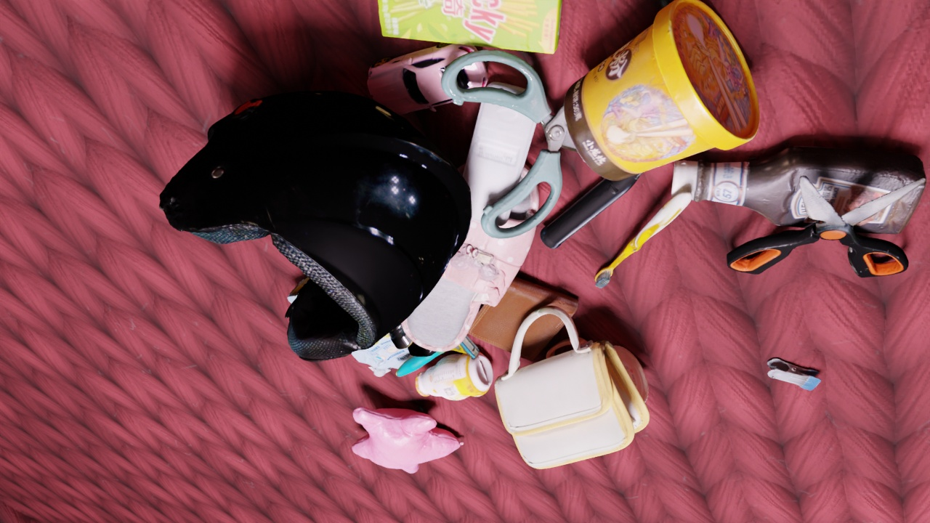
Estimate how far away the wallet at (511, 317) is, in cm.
81.5
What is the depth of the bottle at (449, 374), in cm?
90.9
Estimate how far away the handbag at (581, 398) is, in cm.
77.5
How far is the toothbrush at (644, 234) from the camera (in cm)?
67.1
